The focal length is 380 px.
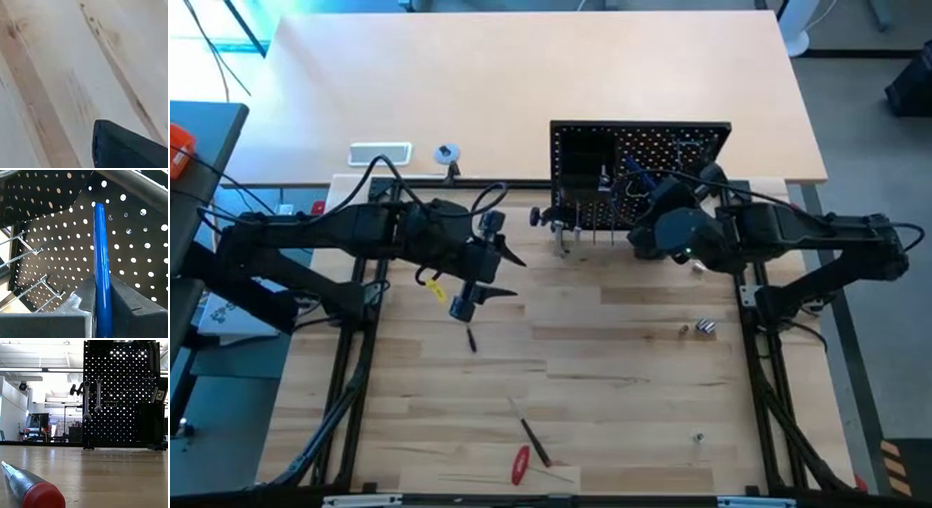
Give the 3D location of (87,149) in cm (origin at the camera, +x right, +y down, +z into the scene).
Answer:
(0.2, 7.0, 41.3)

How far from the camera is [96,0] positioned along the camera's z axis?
505 millimetres

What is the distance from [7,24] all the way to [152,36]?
0.599 feet

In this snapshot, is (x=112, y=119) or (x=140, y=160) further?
(x=112, y=119)

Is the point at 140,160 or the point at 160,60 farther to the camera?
the point at 160,60

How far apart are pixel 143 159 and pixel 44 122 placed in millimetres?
351

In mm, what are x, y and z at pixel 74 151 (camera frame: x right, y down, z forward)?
(-11, 72, 414)

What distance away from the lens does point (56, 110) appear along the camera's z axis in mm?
437

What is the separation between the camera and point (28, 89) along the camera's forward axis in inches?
17.80

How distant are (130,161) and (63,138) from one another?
33.6 centimetres

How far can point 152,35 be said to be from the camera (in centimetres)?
47.3

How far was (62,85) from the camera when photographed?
452 millimetres

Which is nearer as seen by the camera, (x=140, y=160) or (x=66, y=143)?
(x=140, y=160)

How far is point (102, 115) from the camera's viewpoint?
16.96 inches

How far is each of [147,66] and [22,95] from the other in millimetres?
145

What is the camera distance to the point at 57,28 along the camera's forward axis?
0.490m

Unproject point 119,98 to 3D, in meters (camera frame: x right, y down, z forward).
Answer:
(0.037, 0.016, 0.438)

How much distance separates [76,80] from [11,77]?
8.0 cm

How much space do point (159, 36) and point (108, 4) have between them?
0.078 meters

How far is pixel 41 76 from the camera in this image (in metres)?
0.460

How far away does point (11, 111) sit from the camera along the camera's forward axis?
44.1 cm
